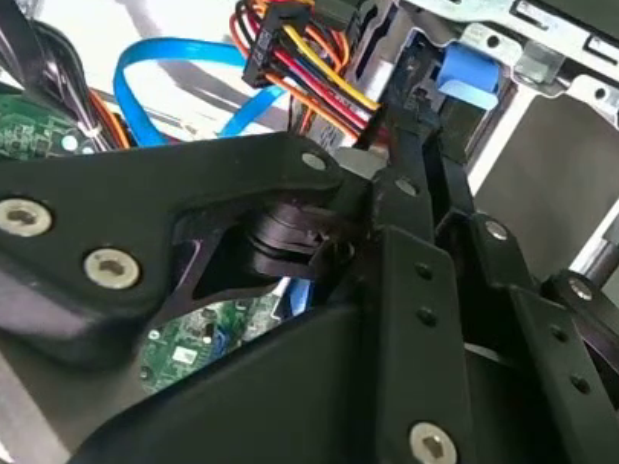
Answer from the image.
how far away is pixel <526, 379> from the camera in this shot
[cm] No need to be exact. Digits only. Answer: 9
How far away from the viewer does pixel <392, 449> sit? [cm] No need to be exact. Digits only. Answer: 6
Is pixel <330, 93> located more distant from the camera compared to pixel <396, 454>? Answer: Yes.
Work out how far pixel <138, 19> is from the camera's viewpoint. [cm] No need to be exact. Digits only. Answer: 31
Find the depth of pixel <352, 64>. [cm] No need to be exact. Digits only. Answer: 21
depth from camera for pixel <135, 357>
[cm] No need to be exact. Digits only. Answer: 8
